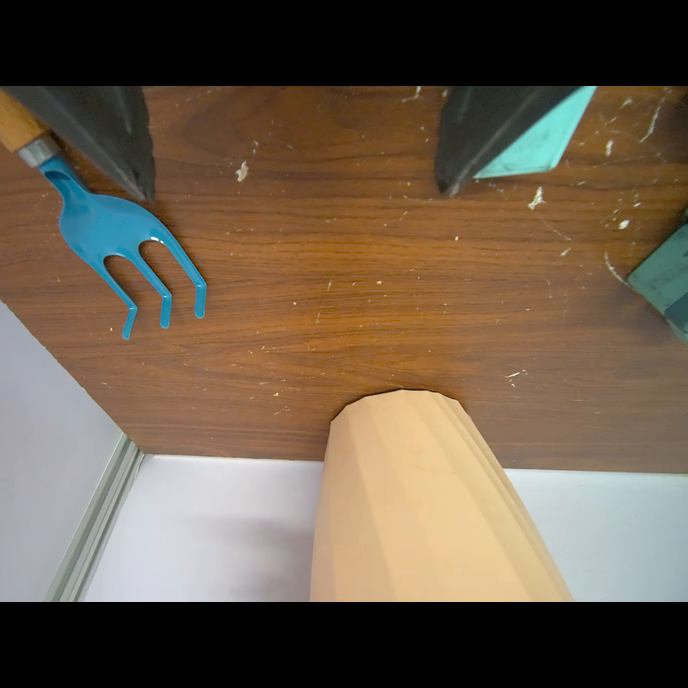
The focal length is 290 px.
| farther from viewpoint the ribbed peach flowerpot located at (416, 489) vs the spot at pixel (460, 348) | The spot at pixel (460, 348). |
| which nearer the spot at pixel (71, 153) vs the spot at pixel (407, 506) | The spot at pixel (71, 153). |
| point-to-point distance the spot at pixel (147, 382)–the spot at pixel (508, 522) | 34.6 centimeters. |
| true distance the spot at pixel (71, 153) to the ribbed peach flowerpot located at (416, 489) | 29.6 centimeters. |
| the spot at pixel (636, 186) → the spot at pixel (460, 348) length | 13.7 centimeters. |
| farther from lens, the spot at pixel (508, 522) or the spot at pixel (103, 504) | The spot at pixel (103, 504). |
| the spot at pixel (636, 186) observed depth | 18.2 centimeters. |
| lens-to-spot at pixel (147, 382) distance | 29.8 centimeters. |
